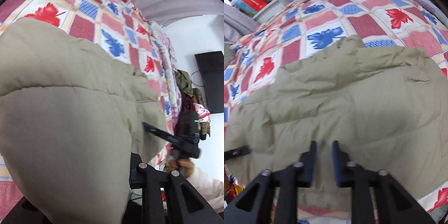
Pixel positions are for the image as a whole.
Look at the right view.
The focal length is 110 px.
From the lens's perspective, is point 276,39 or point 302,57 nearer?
point 302,57

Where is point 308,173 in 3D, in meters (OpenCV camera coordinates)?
(-0.020, 0.045, 0.067)

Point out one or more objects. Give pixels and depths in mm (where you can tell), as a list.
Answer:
- jacket [360,103]: 137 mm
- quilt [323,22]

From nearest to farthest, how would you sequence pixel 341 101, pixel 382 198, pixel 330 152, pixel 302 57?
pixel 382 198 < pixel 330 152 < pixel 341 101 < pixel 302 57

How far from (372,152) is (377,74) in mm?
113

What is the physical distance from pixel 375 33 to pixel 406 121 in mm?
283

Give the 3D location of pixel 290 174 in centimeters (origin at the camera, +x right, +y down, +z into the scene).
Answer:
(-3.1, 4.4, 6.0)

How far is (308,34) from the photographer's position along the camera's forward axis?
33.2cm

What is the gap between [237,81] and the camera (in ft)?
1.401

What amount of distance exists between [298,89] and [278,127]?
0.076m

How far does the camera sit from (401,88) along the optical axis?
0.119 m

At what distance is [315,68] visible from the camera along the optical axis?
0.545ft

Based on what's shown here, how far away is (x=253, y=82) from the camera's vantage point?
36.5cm

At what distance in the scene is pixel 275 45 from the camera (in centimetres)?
36.5

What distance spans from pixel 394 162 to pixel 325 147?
89mm

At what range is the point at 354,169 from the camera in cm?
7.1

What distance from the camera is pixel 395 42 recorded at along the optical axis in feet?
0.691
